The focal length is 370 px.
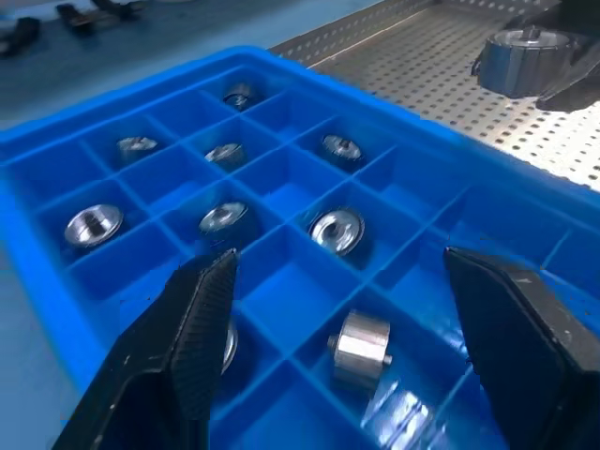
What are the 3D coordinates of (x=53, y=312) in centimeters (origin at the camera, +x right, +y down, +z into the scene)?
(-10.1, 3.4, 14.8)

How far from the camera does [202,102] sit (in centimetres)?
31.4

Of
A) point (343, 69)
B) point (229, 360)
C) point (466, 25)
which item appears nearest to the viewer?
point (229, 360)

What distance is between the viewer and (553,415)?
0.202 ft

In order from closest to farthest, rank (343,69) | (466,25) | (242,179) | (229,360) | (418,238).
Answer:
(229,360)
(418,238)
(242,179)
(343,69)
(466,25)

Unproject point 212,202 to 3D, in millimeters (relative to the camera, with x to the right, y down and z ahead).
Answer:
(-57, -17, 234)

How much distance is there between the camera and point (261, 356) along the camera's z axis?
0.578 ft

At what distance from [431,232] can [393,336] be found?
6.2 cm

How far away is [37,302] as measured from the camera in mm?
151

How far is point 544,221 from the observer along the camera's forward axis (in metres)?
0.204

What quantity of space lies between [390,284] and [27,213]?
0.666 ft

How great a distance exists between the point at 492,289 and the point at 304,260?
0.142 m

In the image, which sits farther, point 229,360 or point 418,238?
point 418,238

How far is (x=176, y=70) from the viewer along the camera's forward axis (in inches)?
11.71

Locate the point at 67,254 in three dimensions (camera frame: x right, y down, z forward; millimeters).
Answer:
(-140, 15, 218)

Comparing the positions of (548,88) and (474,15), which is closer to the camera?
(548,88)

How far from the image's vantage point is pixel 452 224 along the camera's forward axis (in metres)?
0.232

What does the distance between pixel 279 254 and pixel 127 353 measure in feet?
0.509

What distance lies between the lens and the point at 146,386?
5.9cm

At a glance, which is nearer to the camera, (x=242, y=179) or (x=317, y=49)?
(x=242, y=179)

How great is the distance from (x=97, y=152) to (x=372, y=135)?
0.201m

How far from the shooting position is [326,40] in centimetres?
46.7

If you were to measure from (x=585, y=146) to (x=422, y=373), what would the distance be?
0.919 feet
